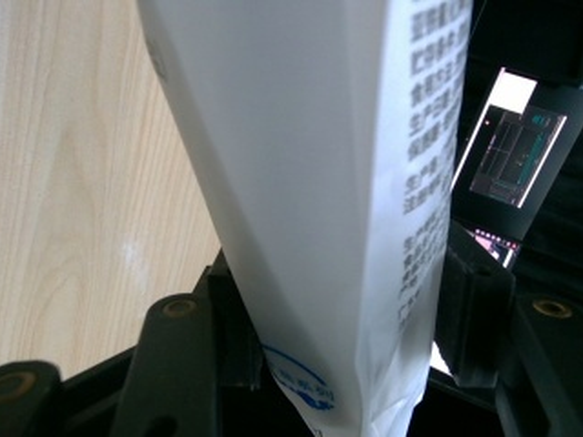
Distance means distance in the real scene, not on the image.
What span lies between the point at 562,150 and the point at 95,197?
1.280 meters

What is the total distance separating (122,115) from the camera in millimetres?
226

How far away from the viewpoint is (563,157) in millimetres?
1123

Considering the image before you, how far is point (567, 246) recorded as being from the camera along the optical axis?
147.0 cm

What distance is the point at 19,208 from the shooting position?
0.192 metres

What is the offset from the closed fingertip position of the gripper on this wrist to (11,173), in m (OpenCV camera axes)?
(-0.139, -0.027, 0.070)

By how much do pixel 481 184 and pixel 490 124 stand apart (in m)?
0.183

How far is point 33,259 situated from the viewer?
0.211 m

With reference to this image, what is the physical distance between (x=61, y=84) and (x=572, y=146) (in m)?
1.342

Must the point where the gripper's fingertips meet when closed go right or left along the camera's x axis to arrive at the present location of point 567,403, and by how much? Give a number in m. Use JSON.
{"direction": "right", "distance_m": 0.023}

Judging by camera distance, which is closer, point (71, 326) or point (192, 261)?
point (71, 326)

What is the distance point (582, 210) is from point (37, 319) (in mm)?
1719

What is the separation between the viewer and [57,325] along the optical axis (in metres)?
0.244

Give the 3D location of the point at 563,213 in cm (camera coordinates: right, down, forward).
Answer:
(102.8, -1.8, 144.4)

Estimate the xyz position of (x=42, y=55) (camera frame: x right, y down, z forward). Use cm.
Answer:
(-10.7, -7.0, 17.3)

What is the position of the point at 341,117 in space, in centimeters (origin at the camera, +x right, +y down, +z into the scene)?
(0.6, -1.2, 4.7)

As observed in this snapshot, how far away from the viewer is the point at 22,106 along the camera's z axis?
0.573 ft

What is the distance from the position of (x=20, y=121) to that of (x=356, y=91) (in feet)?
0.602

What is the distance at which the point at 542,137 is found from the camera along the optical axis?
3.679ft

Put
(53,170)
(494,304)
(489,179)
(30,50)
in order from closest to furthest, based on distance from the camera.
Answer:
1. (494,304)
2. (30,50)
3. (53,170)
4. (489,179)

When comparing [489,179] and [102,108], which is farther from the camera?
[489,179]

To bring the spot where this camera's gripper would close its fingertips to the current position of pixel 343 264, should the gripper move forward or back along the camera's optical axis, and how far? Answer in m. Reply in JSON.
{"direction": "back", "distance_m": 0.054}

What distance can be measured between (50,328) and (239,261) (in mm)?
227

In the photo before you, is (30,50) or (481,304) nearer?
(481,304)

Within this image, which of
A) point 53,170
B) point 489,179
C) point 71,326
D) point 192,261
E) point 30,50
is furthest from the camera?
point 489,179

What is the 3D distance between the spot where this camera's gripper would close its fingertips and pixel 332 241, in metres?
0.056

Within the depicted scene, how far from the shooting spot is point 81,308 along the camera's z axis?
25.7 centimetres
